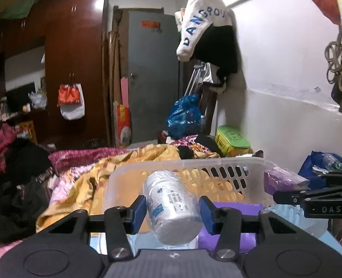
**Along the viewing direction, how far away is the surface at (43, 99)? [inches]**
Approx. 74.6 inches.

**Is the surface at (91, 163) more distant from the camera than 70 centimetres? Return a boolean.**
True

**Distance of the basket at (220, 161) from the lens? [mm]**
Approx. 291 millimetres.

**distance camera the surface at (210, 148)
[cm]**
Approx. 113.8 centimetres.

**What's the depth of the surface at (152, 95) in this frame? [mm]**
Approx. 2466 millimetres.

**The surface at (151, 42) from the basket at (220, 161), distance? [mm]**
Approx. 2366 millimetres.

